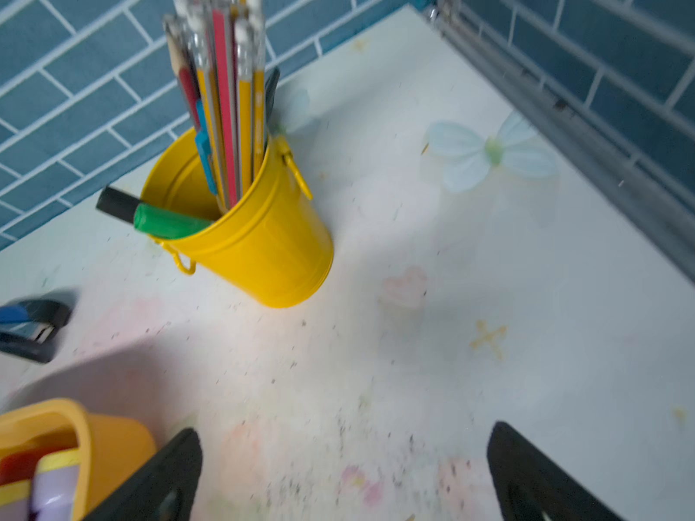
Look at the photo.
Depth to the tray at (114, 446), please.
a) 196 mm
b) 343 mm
a
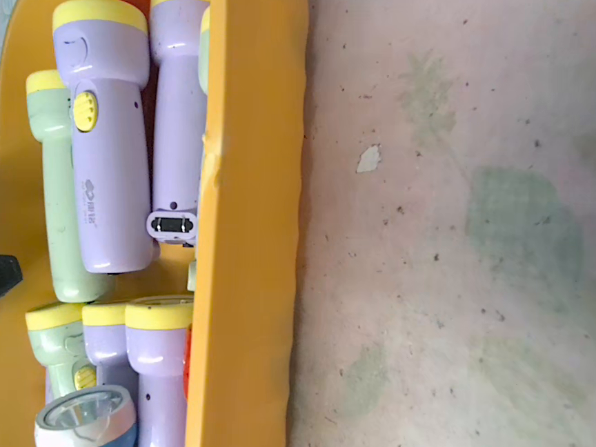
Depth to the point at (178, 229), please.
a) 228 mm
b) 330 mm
a
